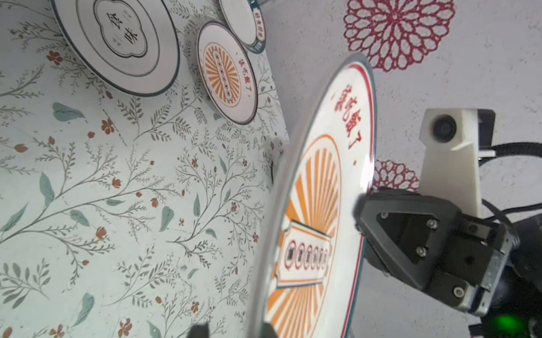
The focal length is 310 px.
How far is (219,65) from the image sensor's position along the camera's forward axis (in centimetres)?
54.5

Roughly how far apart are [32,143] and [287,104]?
2.116 ft

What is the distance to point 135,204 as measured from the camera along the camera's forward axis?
1.114ft

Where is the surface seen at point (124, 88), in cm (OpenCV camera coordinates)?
(-17.7, -9.1, 34.8)

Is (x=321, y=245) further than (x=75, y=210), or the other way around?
(x=75, y=210)

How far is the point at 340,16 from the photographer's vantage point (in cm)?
73.5

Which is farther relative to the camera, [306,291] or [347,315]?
[347,315]

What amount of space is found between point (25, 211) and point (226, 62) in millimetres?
413

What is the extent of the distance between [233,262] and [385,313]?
54.0cm

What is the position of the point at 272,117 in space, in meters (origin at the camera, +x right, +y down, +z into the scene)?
(-0.004, -0.110, 0.703)

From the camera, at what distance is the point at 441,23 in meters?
0.67

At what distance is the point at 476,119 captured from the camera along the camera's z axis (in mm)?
261

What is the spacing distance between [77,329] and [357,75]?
301mm

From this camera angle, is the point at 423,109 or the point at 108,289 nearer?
the point at 108,289

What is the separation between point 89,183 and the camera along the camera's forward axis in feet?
0.97

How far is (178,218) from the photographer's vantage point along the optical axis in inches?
15.57

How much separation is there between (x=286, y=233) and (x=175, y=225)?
29.4 cm

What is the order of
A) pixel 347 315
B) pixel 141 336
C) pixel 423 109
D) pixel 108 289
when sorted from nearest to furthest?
pixel 347 315
pixel 108 289
pixel 141 336
pixel 423 109

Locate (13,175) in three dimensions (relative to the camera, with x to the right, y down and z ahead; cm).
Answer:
(-22.1, 0.5, 23.7)

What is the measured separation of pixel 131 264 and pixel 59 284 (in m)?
0.07

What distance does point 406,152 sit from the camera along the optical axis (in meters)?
0.75

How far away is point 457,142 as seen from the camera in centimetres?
26.1

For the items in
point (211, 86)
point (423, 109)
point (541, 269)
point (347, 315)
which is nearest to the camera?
point (347, 315)
